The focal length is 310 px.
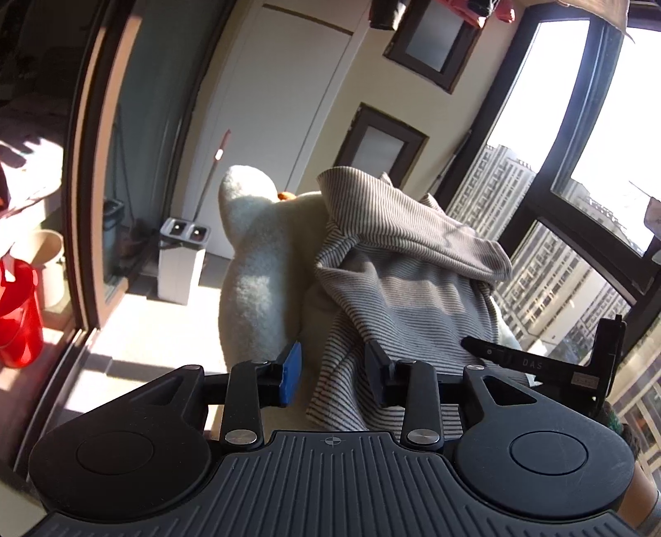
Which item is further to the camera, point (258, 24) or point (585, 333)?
point (258, 24)

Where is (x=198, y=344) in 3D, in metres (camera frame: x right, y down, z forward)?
(-0.604, 0.328, 1.284)

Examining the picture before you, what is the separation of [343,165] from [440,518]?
1759 millimetres

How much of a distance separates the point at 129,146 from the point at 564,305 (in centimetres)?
207.3

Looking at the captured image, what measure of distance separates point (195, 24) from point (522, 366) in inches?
68.05

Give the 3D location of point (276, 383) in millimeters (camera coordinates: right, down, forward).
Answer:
(-18, 36, 94)

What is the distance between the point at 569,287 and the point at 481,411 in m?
1.147

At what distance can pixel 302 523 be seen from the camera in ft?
0.126

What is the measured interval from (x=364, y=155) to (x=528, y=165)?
2.931 feet

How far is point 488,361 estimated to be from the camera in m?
0.269

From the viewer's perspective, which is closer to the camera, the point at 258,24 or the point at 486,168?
the point at 258,24

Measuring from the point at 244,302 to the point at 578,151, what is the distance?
4.341 feet

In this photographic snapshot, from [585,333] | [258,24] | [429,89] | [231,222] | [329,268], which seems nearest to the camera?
[329,268]

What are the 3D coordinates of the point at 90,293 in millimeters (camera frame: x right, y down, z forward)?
(-907, 80, 903)

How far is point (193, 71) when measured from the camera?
46.29 inches

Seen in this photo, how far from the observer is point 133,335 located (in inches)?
44.94

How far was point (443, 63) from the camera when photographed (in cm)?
135.4

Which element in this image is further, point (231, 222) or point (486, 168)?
point (486, 168)

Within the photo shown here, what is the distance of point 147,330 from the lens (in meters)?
1.201

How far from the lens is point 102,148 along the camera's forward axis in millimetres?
675

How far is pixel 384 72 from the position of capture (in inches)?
54.19

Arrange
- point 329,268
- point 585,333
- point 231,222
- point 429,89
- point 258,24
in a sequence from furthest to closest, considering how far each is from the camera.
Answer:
1. point 429,89
2. point 258,24
3. point 585,333
4. point 231,222
5. point 329,268

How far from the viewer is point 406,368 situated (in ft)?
0.320
